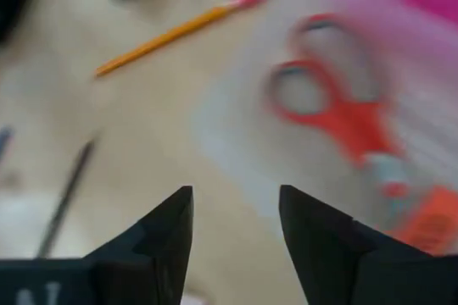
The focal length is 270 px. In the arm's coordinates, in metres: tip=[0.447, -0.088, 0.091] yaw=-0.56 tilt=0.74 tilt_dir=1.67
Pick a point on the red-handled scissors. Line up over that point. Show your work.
Red-handled scissors: at (343, 110)
Where the gripper would land: (291, 202)
Offset right in the image ≈ 0.037 m
Offset up in the image ≈ 0.058 m
Image right, in the arm's axes = (cos(yaw), sin(yaw)) = (cos(-0.56), sin(-0.56)) = (0.847, -0.531)
Image up, in the arm's axes = (-sin(yaw), cos(yaw)) = (0.531, 0.847)
Move = offset right × image right + offset up × image up = 0.037 × (0.847, -0.531) + 0.058 × (0.531, 0.847) = (0.062, 0.029) m
Goal = tip + move = (0.447, -0.088) + (0.062, 0.029) = (0.509, -0.059) m
Length of the move = √(0.062² + 0.029²) = 0.068 m
Lined up to begin with (within 0.02 m)? 0.068 ≥ 0.02, so no
